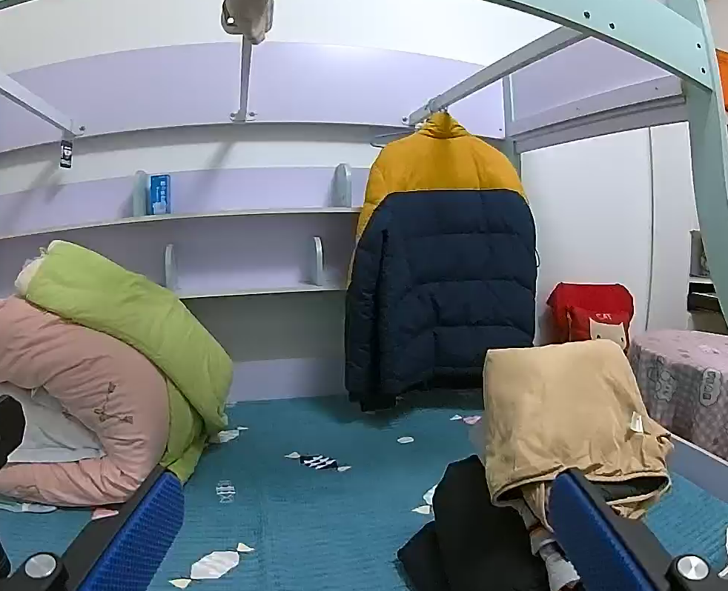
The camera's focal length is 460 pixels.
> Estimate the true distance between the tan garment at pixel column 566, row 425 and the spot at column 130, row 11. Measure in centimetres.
167.0
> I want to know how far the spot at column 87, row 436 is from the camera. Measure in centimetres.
82.5
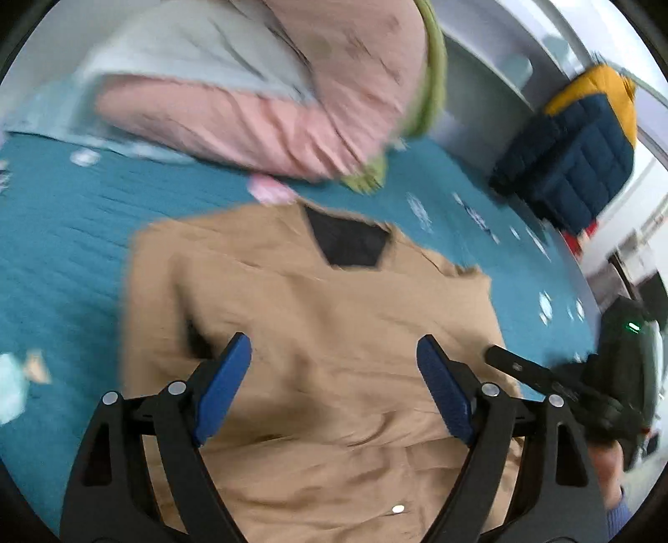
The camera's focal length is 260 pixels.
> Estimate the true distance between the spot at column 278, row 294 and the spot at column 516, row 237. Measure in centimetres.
81.3
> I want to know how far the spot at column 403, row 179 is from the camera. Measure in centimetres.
53.0
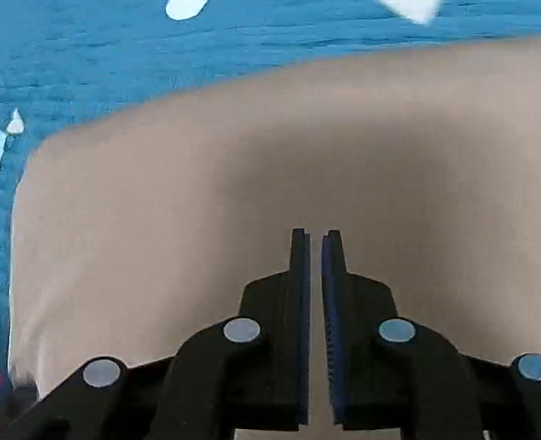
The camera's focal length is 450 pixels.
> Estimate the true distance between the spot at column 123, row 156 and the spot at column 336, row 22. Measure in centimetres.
14.5
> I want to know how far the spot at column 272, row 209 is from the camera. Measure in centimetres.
18.6
